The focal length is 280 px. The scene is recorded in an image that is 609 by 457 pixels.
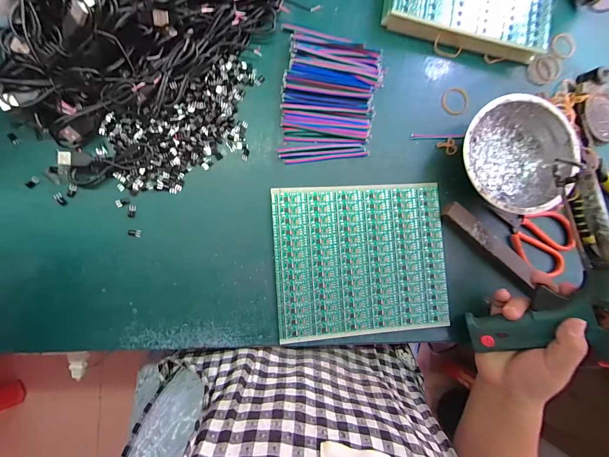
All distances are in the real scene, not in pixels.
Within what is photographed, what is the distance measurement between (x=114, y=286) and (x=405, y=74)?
39.6 cm

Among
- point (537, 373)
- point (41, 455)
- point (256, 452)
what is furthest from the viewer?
point (41, 455)

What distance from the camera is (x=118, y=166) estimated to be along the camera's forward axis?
278 millimetres

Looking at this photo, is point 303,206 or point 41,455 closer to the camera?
point 303,206

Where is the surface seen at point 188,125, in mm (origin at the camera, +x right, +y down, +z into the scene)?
(-119, -105, 286)

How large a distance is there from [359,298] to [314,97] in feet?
0.750

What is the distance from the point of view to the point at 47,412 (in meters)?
0.829

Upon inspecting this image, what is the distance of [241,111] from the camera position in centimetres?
30.6

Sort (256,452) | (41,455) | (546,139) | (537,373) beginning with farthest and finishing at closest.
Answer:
1. (41,455)
2. (546,139)
3. (537,373)
4. (256,452)

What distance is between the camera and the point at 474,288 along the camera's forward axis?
330 mm

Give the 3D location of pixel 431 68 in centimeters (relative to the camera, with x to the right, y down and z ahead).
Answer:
(15.4, -19.4, 33.9)

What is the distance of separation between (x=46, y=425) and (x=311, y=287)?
1.051 metres

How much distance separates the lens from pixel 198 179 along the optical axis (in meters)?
0.296

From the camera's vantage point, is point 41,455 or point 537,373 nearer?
point 537,373

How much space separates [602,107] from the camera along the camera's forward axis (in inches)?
13.88

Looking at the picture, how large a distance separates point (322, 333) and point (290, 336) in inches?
1.34

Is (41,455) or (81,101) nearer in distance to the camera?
(81,101)

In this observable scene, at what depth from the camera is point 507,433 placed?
287mm

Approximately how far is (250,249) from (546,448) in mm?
1153

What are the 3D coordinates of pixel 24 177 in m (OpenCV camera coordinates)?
(-0.275, -0.050, 0.276)

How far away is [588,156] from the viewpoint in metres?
0.334

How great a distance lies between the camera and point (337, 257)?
31.0 cm

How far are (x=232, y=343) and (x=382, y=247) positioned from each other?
192mm
